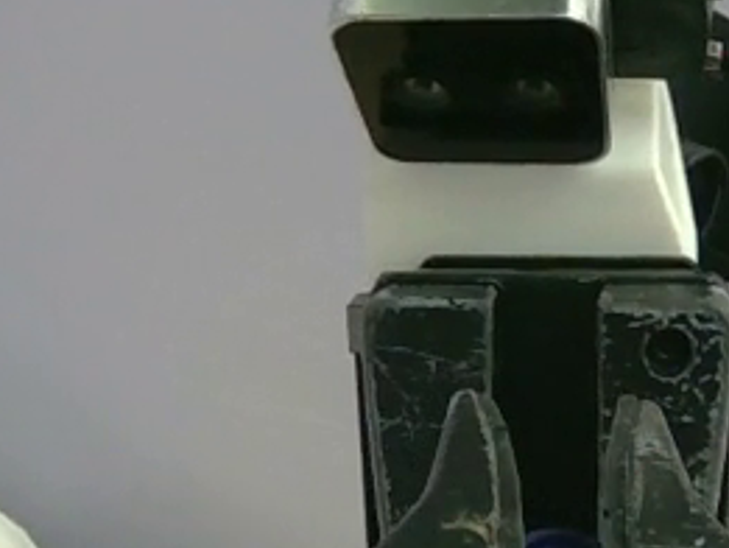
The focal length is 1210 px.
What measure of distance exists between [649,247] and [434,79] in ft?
0.143

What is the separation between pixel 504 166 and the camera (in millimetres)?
195

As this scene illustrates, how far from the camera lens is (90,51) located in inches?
30.93

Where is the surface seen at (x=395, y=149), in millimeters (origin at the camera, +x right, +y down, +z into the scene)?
(6, -20, 197)

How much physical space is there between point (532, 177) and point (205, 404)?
0.649 m

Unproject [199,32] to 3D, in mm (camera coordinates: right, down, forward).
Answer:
(-96, -146, 758)

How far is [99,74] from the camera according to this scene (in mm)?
787

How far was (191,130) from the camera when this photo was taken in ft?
2.546

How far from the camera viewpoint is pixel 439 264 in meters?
0.200

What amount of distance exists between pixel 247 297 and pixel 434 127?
1.997 ft

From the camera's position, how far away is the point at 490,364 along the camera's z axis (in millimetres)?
186

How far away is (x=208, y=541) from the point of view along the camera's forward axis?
0.848 metres

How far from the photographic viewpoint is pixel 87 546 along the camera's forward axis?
0.880 metres

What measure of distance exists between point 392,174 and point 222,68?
0.576 meters

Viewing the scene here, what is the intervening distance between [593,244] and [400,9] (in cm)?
5.0

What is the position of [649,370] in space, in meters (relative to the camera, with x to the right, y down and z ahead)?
(0.044, 0.015, 0.181)

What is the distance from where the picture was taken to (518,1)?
169 mm
